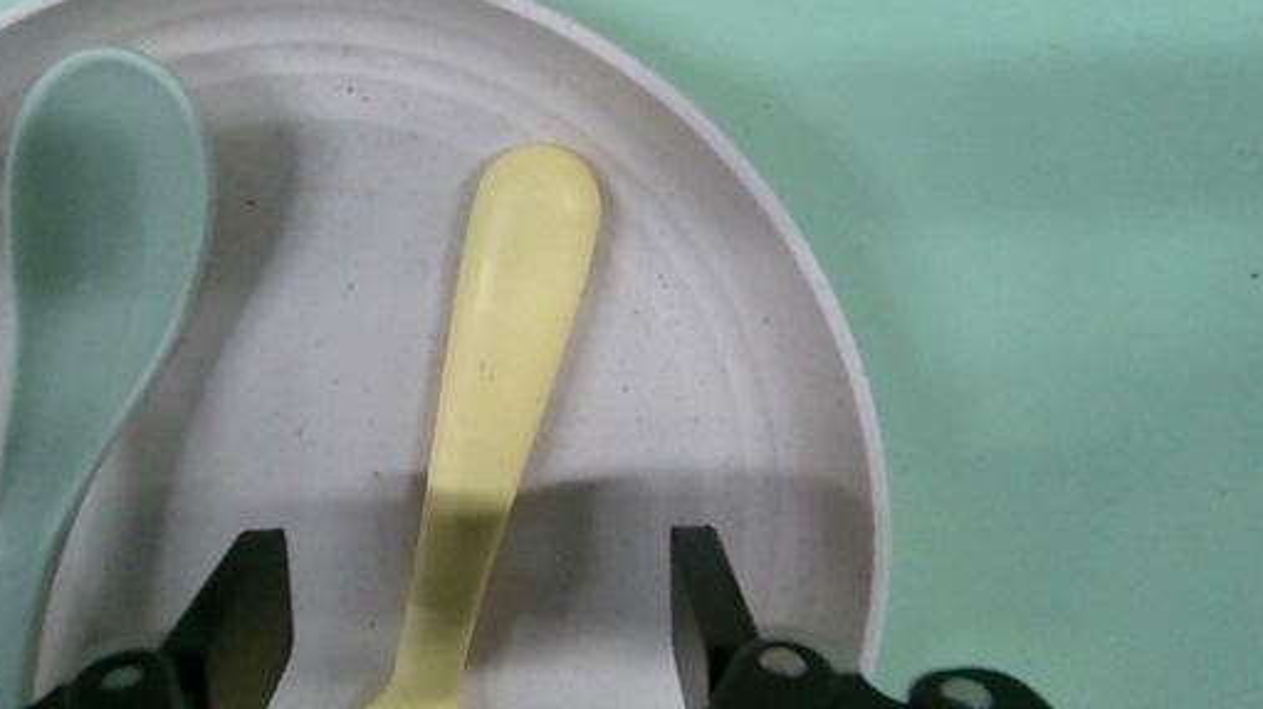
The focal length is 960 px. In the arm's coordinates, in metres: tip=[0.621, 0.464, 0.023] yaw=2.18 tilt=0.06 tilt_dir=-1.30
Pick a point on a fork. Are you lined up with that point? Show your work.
Fork: pixel (485, 438)
Where the gripper would land: (485, 544)
Gap right in the picture ≈ 0.001 m
Gap up in the picture ≈ 0.020 m
Picture right, in the arm's axes = (cos(yaw), sin(yaw)) = (cos(2.18), sin(2.18)) = (-0.572, 0.820)
Picture up, in the arm's axes = (-sin(yaw), cos(yaw)) = (-0.820, -0.572)
Move = gap right × picture right + gap up × picture up = 0.001 × (-0.572, 0.820) + 0.020 × (-0.820, -0.572) = (-0.017, -0.011) m
Goal = tip + move = (0.621, 0.464) + (-0.017, -0.011) = (0.604, 0.453) m
Distance to move = √((-0.017)² + (-0.011)²) = 0.02025 m
Lined up (within 0.02 m)? 0.02025 ≥ 0.02, so no
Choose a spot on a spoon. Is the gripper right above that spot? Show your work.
Spoon: pixel (80, 314)
Where the gripper would land: (485, 544)
Gap right in the picture ≈ -0.069 m
Gap up in the picture ≈ 0.044 m
Picture right, in the arm's axes = (cos(yaw), sin(yaw)) = (cos(2.18), sin(2.18)) = (-0.572, 0.820)
Picture up, in the arm's axes = (-sin(yaw), cos(yaw)) = (-0.820, -0.572)
Move = gap right × picture right + gap up × picture up = -0.069 × (-0.572, 0.820) + 0.044 × (-0.820, -0.572) = (0.003, -0.082) m
Goal = tip + move = (0.621, 0.464) + (0.003, -0.082) = (0.624, 0.382) m
Distance to move = √(0.003² + (-0.082)²) = 0.082 m
Lined up (within 0.02 m)? 0.082 ≥ 0.02, so no
